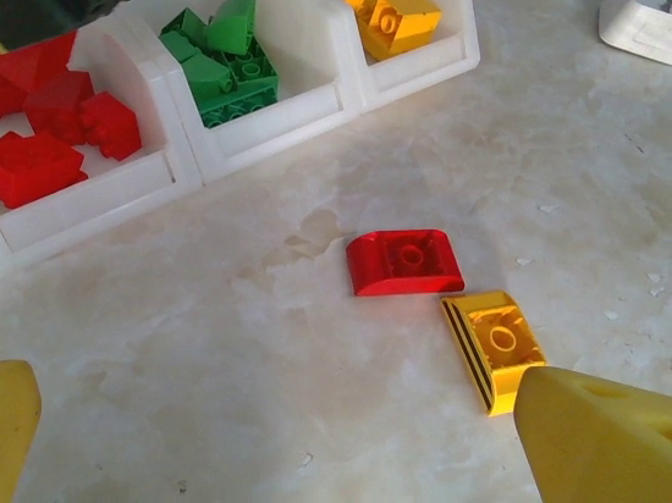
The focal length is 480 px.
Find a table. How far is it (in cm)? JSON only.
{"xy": [257, 381], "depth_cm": 24.2}
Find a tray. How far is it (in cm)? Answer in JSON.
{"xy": [86, 210], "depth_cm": 25.1}
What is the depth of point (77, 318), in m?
0.255
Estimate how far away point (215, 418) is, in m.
0.230
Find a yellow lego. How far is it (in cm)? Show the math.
Position in the image: (491, 344)
Edge pixels: (464, 360), (531, 330)
Apparent size = √((531 − 464)² + (360 − 330)²) = 73 px
Real size ≈ 3.7 cm
Distance from the camera = focal length × real size / apparent size = 480 × 3.7 / 73 = 24.3 cm
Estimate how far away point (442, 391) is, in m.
0.245
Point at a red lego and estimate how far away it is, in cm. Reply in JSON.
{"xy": [406, 263], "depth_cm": 26.5}
